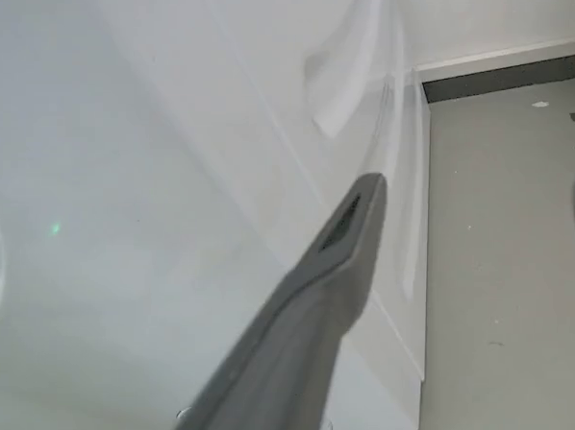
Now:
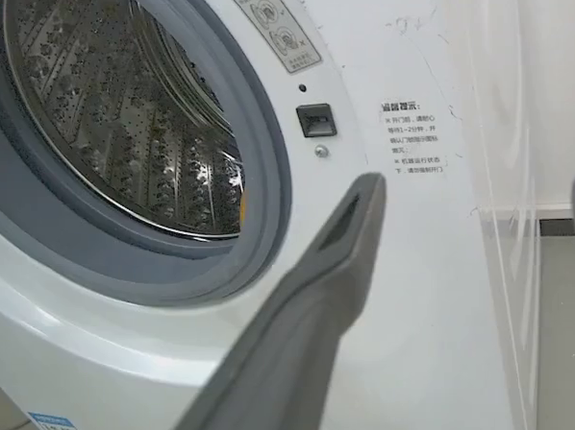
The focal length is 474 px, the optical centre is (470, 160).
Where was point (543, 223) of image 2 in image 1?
[432, 85]
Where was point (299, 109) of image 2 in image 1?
out of view
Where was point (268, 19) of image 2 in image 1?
out of view
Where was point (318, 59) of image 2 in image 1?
out of view
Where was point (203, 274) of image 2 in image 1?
out of view
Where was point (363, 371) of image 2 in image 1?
[89, 315]
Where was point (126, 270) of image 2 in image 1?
out of view
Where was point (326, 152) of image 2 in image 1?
out of view
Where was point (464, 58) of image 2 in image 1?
out of view
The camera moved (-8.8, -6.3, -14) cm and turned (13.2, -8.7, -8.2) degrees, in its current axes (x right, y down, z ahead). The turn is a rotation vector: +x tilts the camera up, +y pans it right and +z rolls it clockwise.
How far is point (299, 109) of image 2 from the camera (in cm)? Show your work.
Match in image 1: out of view, so can't triangulate
Depth by eye: about 29.9 cm
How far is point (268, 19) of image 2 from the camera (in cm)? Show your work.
Match in image 1: out of view, so can't triangulate
Depth by eye: about 27.7 cm
